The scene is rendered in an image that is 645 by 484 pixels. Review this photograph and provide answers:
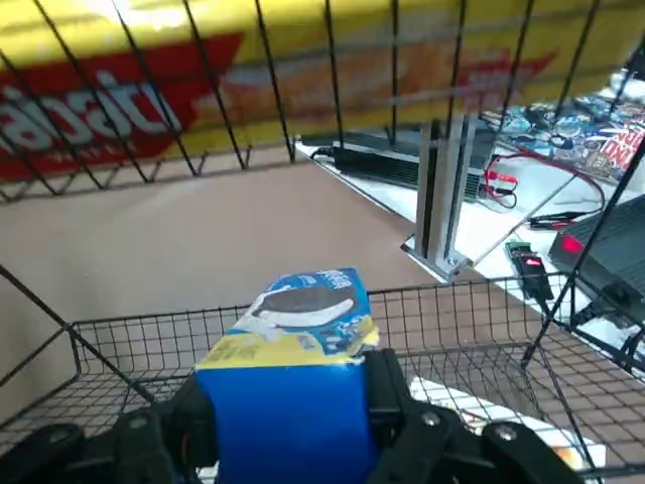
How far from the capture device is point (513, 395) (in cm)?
38.8

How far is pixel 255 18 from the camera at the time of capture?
7.4 cm

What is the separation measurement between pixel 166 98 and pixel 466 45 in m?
0.07

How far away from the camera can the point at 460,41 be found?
8.0 cm

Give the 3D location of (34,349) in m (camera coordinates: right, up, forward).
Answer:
(-0.380, -0.135, 0.504)

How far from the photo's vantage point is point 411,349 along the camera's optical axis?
43.7 centimetres

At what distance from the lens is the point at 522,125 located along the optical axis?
68.6 cm

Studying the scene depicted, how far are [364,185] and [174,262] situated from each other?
32.4 centimetres

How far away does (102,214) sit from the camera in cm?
68.2

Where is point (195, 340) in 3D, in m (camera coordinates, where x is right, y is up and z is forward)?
(-0.161, -0.116, 0.480)

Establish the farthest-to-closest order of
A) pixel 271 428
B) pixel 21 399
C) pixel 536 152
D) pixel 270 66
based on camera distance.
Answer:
pixel 536 152 → pixel 21 399 → pixel 271 428 → pixel 270 66

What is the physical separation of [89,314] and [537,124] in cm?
78.1

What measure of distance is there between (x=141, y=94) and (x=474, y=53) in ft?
0.24

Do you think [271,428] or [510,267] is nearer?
[271,428]

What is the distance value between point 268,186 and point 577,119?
554 mm

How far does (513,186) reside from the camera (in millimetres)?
587

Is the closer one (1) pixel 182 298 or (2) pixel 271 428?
(2) pixel 271 428

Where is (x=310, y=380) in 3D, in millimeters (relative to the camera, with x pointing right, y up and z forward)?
(-4, -39, 112)

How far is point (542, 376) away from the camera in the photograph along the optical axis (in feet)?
1.30

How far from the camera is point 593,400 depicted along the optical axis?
37.8 cm

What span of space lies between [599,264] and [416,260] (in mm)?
204

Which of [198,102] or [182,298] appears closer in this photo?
[198,102]

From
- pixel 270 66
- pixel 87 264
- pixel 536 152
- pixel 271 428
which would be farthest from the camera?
pixel 536 152
